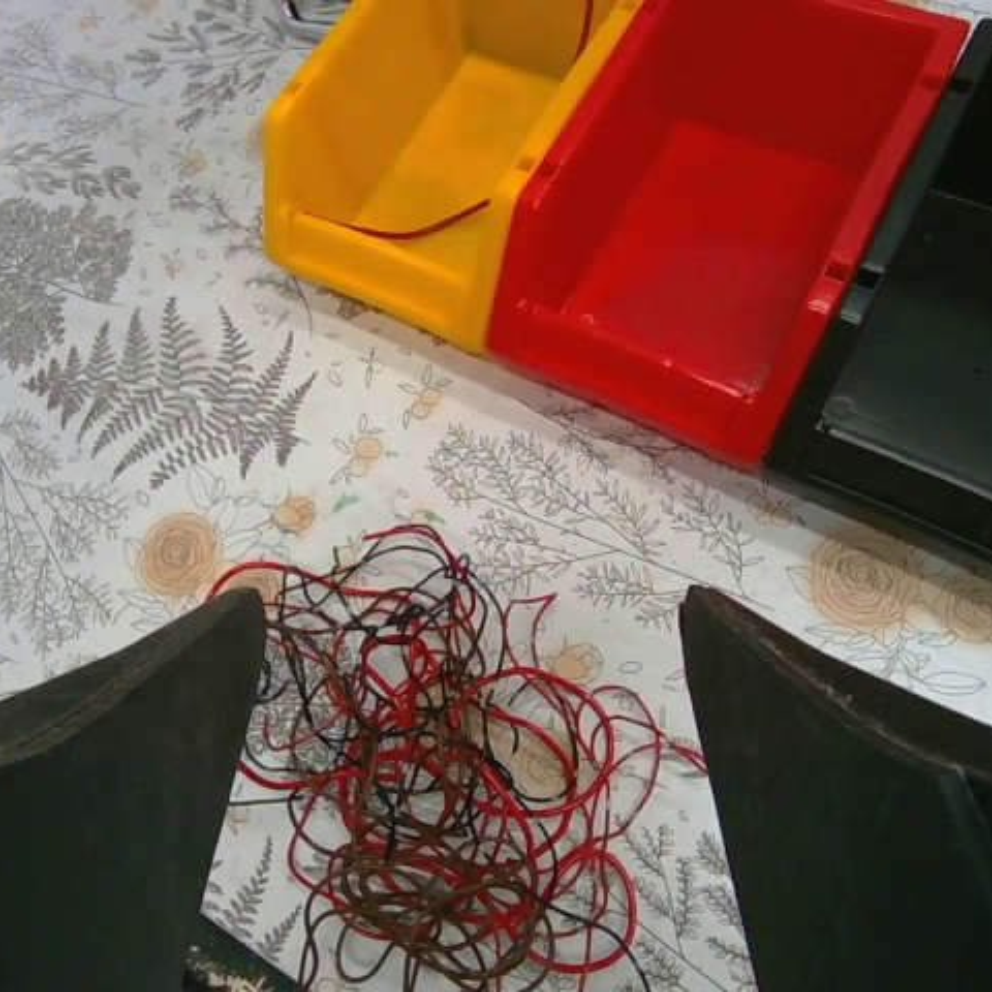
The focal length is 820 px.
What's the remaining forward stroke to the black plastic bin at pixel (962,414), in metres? I'd say 0.158 m.
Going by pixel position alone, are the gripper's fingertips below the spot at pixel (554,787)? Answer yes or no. No.
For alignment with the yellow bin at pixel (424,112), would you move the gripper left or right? left
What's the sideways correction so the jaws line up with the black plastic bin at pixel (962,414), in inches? It comes to 7.7 in right.
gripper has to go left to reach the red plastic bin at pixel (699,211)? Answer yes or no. No
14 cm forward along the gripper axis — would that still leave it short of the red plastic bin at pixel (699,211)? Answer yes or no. Yes
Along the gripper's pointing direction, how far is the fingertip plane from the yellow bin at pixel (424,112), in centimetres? Around 34.7 cm to go.
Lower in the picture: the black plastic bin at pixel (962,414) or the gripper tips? In the picture, the gripper tips appear lower than the black plastic bin at pixel (962,414).
